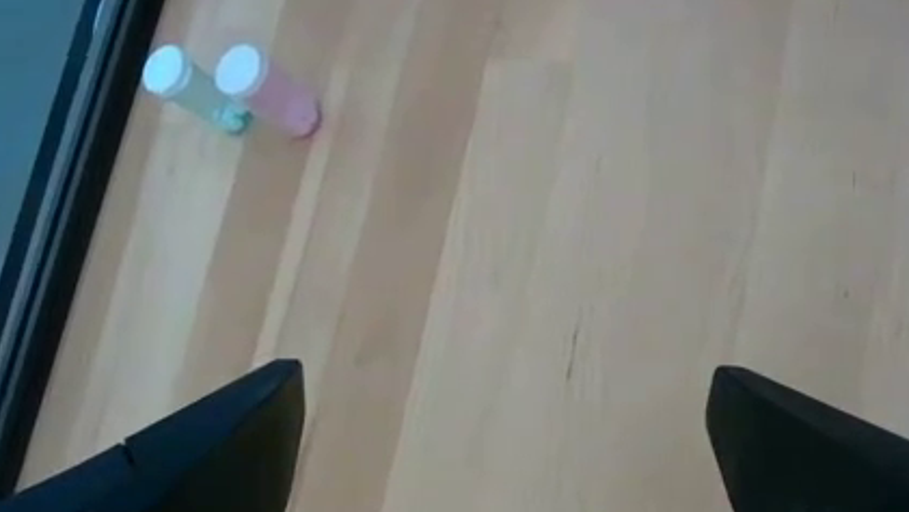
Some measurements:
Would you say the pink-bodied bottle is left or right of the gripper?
Left
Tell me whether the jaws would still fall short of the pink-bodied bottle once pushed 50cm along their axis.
No
